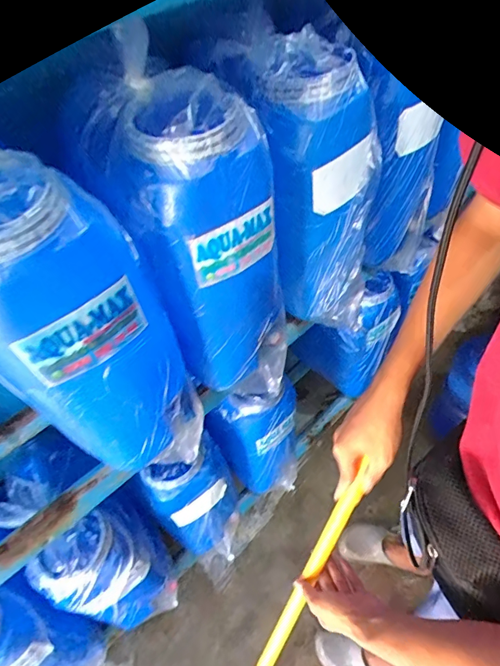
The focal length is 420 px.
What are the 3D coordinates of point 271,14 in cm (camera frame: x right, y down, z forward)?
(2.9, -43.1, 57.8)

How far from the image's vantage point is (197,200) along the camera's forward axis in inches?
16.82

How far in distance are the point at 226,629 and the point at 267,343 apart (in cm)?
89.0

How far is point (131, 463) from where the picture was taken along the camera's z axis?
59.8 centimetres

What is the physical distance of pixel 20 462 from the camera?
794 mm

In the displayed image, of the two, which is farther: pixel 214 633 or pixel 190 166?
pixel 214 633

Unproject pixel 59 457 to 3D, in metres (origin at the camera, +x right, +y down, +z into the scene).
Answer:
(-0.362, 0.236, 0.794)

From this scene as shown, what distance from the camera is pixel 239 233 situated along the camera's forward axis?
0.489 metres

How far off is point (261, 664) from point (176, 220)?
0.654 meters

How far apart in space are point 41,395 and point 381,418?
0.373 meters

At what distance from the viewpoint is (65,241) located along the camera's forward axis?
14.20 inches

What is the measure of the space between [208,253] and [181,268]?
0.124 feet

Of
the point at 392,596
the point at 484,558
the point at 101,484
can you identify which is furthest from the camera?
the point at 392,596

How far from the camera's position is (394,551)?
1084 millimetres

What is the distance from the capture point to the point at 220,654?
41.23 inches

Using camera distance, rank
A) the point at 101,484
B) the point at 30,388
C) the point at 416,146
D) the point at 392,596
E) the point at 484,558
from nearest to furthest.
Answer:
1. the point at 484,558
2. the point at 30,388
3. the point at 101,484
4. the point at 416,146
5. the point at 392,596

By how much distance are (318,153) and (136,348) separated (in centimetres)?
33.1

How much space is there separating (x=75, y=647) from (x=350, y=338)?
33.79 inches

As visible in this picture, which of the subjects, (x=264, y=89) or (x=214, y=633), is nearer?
(x=264, y=89)

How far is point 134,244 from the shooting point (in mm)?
453

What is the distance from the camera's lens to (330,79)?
0.495 metres

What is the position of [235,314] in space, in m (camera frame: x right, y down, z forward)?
(-0.020, -0.025, 0.575)

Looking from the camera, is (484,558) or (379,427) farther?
(379,427)
